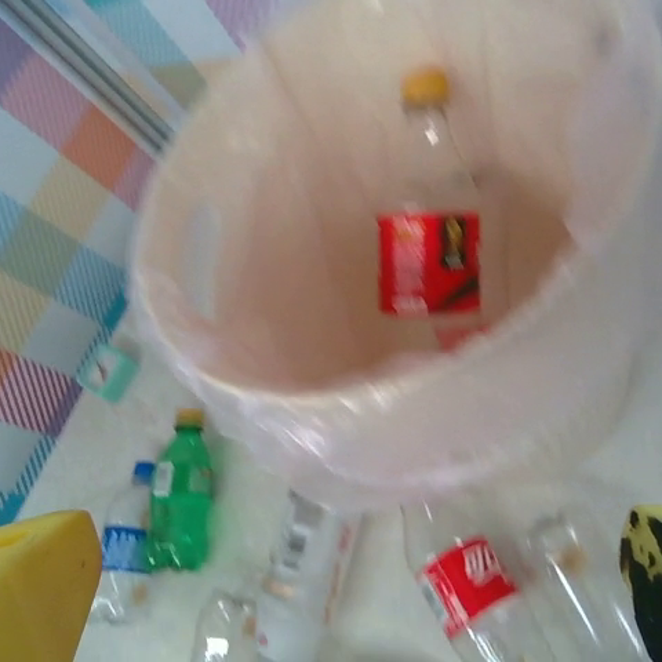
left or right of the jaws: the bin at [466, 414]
Right, no doubt.
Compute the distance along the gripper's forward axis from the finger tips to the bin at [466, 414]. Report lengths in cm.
11.8cm.
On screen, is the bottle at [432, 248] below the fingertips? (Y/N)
N.
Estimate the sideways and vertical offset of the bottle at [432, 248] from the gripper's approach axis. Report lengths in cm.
Go 5.0cm right and 3.2cm down.
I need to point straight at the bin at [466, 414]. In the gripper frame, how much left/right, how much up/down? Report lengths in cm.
Move the gripper 4.6cm right and 5.6cm down.
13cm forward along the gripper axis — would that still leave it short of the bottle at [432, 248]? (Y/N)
Y
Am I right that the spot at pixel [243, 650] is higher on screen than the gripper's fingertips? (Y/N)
N.
